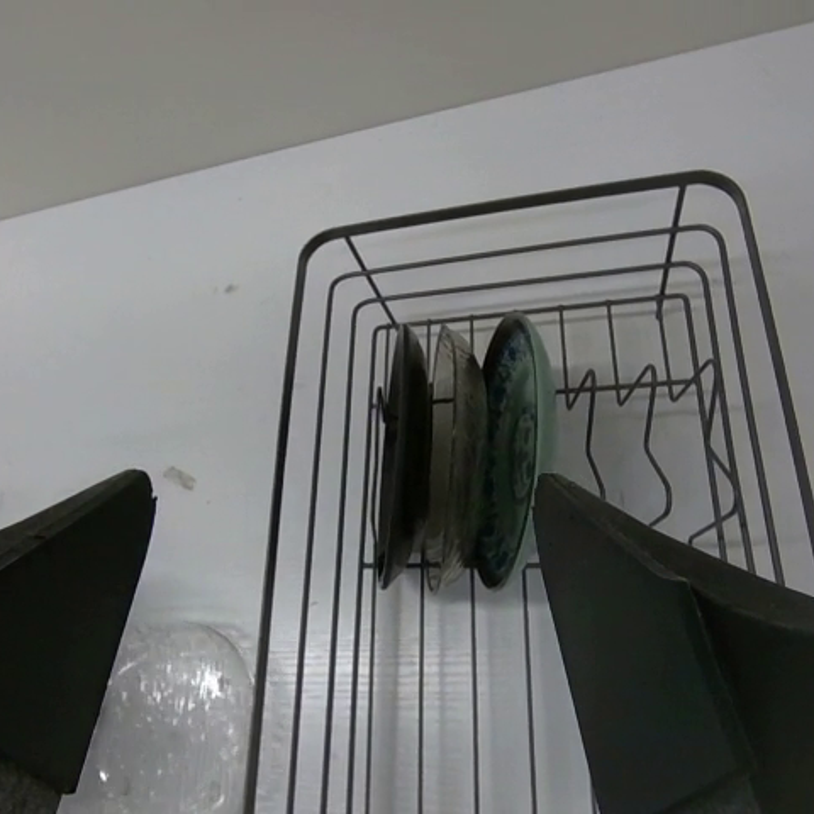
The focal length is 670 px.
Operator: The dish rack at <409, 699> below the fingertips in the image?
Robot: Yes.
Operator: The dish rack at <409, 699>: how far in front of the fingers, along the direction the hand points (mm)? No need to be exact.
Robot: Something like 39 millimeters.
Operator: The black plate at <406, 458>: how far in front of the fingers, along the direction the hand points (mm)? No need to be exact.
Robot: Something like 98 millimeters.
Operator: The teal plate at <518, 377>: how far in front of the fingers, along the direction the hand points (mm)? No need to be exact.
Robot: Something like 139 millimeters.
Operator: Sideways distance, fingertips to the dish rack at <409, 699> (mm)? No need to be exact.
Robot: Close to 32 millimeters right.
